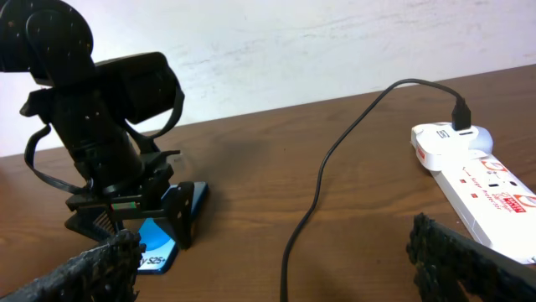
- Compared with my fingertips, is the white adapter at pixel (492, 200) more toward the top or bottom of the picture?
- top
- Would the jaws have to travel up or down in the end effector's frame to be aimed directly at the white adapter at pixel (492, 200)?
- down
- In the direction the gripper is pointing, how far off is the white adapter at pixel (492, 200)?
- 0.134 metres
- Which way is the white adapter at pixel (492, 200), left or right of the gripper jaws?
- right
